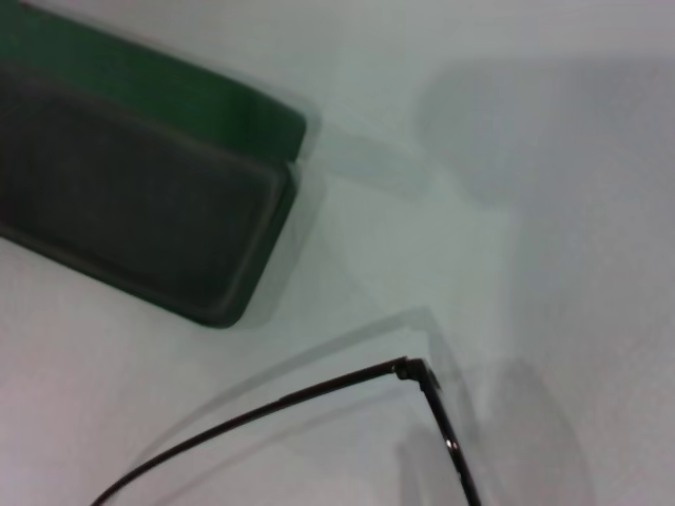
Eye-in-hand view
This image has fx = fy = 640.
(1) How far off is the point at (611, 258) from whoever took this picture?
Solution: Depth: 235 mm.
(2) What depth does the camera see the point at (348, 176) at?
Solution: 249 mm or so.
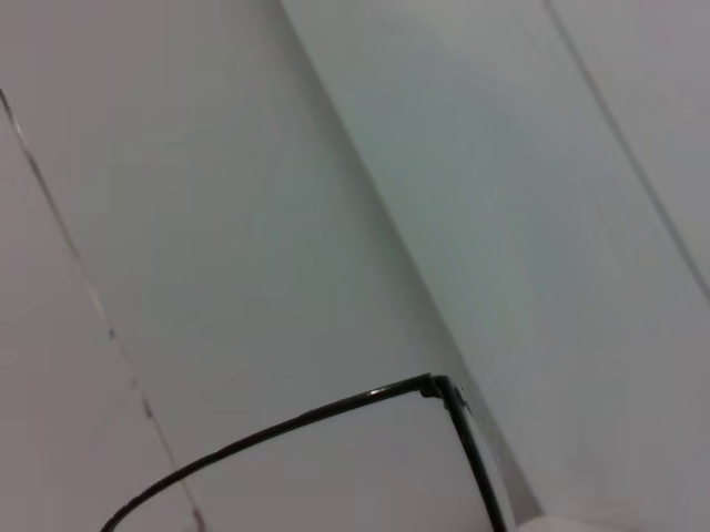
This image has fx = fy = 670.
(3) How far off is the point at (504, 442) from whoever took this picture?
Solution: Depth: 827 mm.
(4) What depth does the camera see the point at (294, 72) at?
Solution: 814 mm or so.
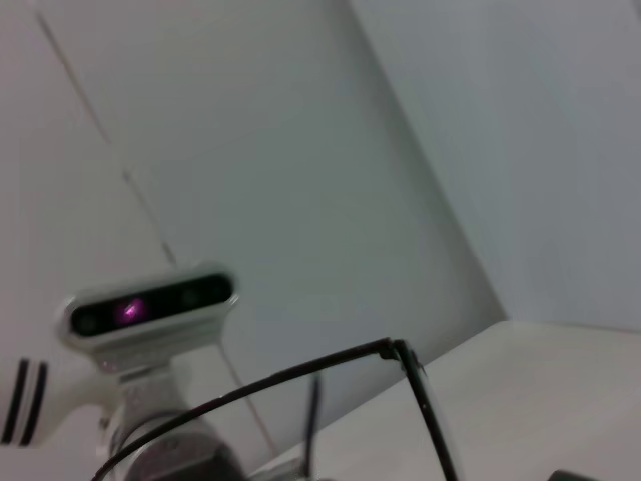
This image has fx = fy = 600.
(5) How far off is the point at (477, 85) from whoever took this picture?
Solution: Depth: 629 mm.
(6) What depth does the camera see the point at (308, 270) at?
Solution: 766 mm or so.
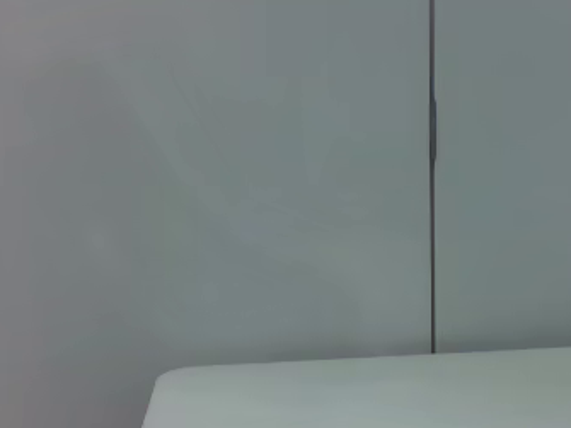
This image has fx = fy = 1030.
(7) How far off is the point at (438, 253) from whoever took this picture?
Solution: Depth: 805 mm.
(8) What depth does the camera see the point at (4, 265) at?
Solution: 787 mm or so.
